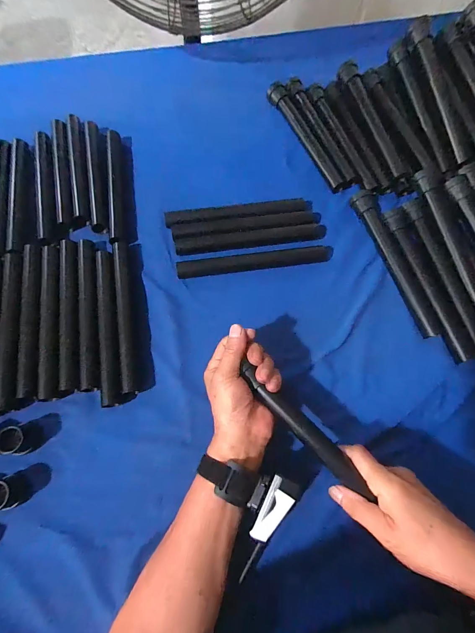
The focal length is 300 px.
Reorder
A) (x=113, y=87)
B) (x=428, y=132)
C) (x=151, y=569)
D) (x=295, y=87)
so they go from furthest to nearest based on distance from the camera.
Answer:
(x=113, y=87) > (x=295, y=87) > (x=428, y=132) > (x=151, y=569)

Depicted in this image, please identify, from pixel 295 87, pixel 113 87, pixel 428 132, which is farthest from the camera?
pixel 113 87

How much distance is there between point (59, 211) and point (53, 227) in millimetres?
30

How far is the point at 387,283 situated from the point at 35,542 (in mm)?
553

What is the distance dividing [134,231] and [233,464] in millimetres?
368

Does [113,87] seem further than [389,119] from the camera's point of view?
Yes

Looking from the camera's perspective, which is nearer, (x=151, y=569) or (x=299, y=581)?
(x=151, y=569)

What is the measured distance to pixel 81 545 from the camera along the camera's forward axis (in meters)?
0.331

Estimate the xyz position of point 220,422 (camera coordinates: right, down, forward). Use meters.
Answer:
(-0.018, 0.113, 0.317)

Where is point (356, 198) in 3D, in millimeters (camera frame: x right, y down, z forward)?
(194, -191, 491)

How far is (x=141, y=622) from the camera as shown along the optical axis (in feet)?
0.819

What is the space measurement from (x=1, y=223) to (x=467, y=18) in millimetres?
798

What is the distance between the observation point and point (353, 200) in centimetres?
49.2

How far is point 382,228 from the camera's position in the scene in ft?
1.554

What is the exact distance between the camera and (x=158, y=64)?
664 millimetres

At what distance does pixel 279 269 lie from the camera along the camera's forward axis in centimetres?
46.7

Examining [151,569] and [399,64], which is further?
[399,64]

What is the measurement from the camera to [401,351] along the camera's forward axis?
41.7cm

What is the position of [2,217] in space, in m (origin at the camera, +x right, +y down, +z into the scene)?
(-0.366, -0.154, 0.471)

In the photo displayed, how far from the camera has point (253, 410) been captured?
32.1cm

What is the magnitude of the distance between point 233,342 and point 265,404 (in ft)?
0.252

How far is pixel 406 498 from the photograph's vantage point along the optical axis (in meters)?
0.272

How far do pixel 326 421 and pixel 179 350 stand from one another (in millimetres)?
216
